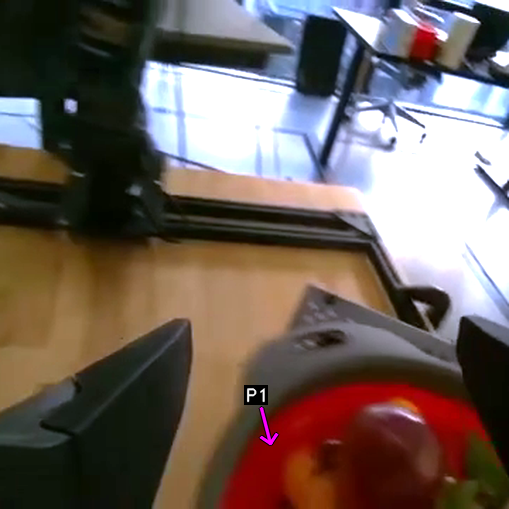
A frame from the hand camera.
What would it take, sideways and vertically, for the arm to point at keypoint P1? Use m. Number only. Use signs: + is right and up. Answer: [-0.020, -0.096]
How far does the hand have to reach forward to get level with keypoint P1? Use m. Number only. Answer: 0.066
